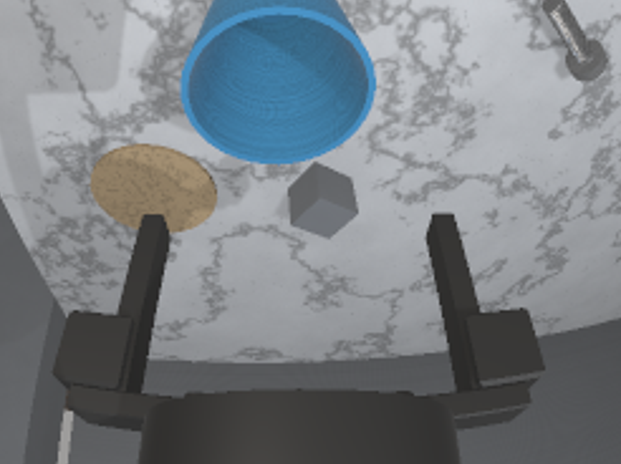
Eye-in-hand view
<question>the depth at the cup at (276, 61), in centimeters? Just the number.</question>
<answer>23.2</answer>
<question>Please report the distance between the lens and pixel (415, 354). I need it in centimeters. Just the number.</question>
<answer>71.3</answer>
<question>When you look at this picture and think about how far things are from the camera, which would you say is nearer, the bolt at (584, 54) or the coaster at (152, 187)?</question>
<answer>bolt</answer>
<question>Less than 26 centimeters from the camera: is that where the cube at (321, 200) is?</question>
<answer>no</answer>
